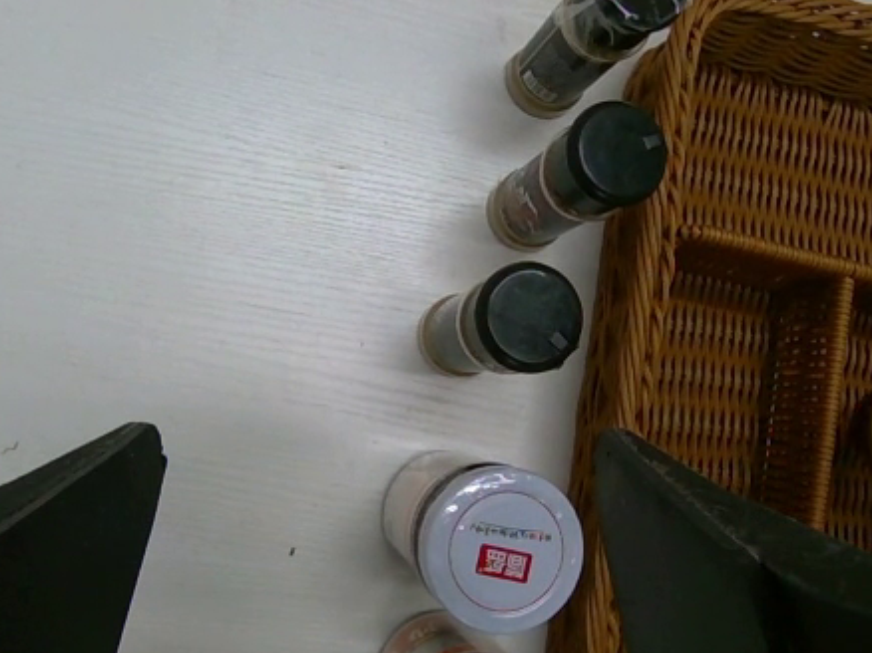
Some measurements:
What's the minimum gripper opening that fits around the black cap near (528,317), in cm? Number only.
4.0
Ranking the basket and the black cap near (528,317) by distance from the camera, which comes out farther?
basket
The black cap near (528,317) is how far from the basket near (839,239), in cm? Number only.
24.5
